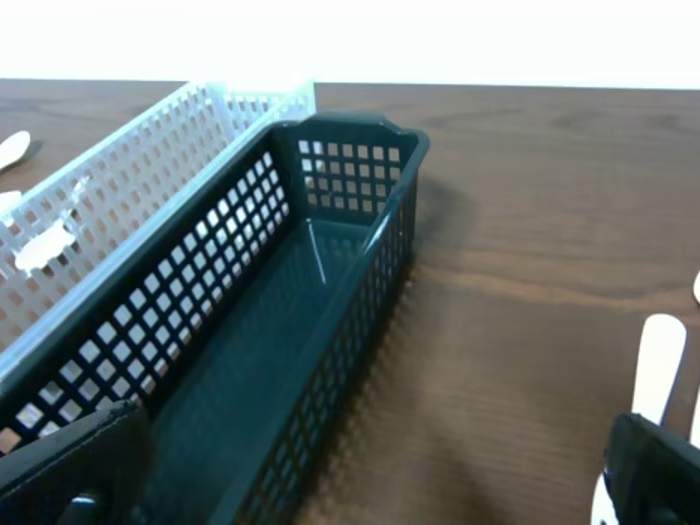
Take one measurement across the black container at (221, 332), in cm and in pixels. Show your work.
Real span ≈ 14.2 cm
Edge pixels: (122, 264), (315, 453)
Span in the image = √((315 - 122)² + (453 - 264)²) = 270 px
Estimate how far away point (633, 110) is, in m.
0.497
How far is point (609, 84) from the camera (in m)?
0.542
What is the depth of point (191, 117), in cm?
44.4
